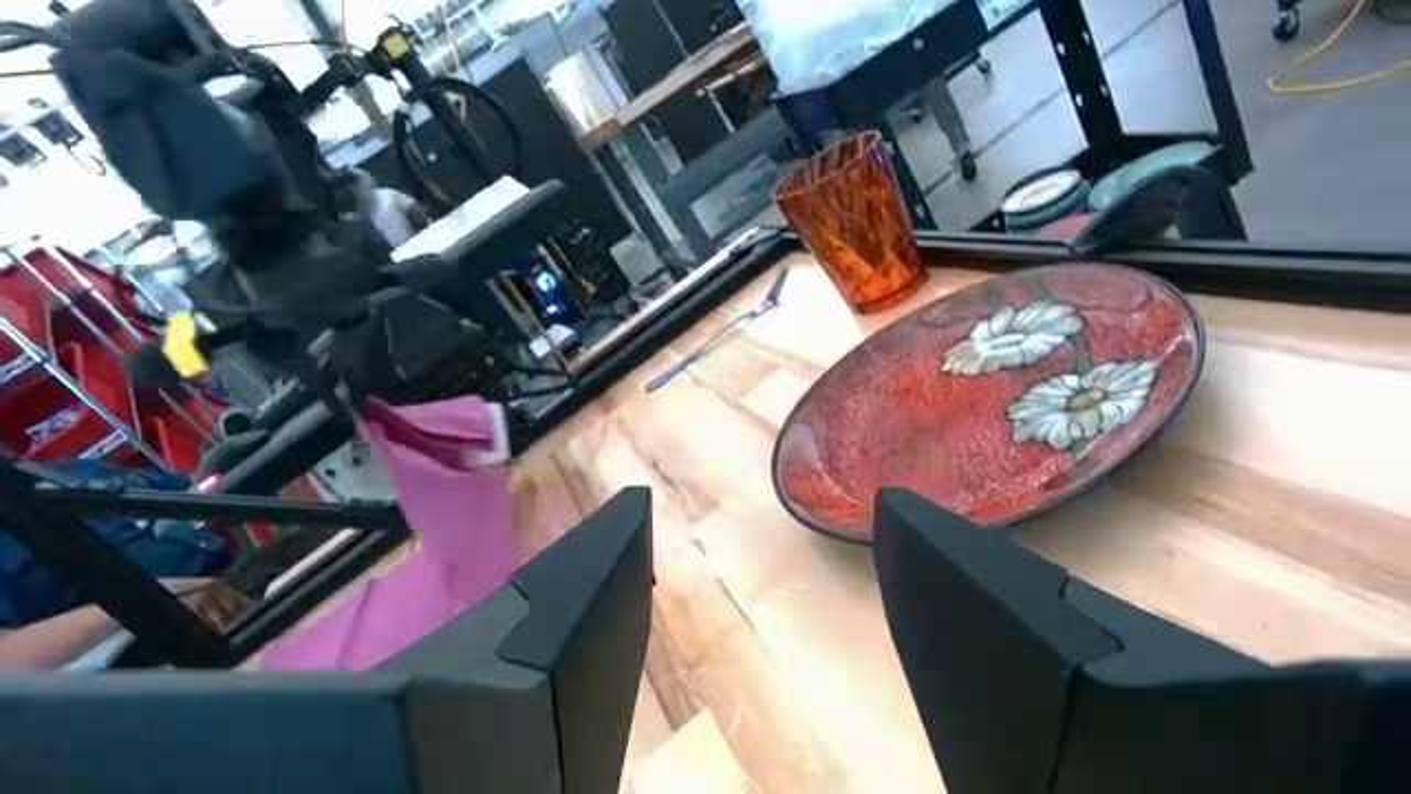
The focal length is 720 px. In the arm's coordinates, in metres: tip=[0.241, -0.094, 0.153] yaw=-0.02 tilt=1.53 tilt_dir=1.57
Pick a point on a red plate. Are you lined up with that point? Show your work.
Red plate: pixel (1002, 395)
Going straight down, the gripper lands: below the picture
Offset right in the picture ≈ 0.084 m
Offset up in the picture ≈ 0.249 m
Picture right, in the arm's axes = (cos(yaw), sin(yaw)) = (cos(-0.02), sin(-0.02)) = (1.000, -0.020)
Picture up, in the arm's axes = (-sin(yaw), cos(yaw)) = (0.020, 1.000)
Move = offset right * picture right + offset up * picture up = 0.084 * (1.000, -0.020) + 0.249 * (0.020, 1.000) = (0.089, 0.247) m
Target = tip + move = (0.241, -0.094) + (0.089, 0.247) = (0.330, 0.153) m
Length of the move = sqrt(0.089^2 + 0.247^2) = 0.263 m
Lined up (within 0.02 m)? 0.263 >= 0.02, so no
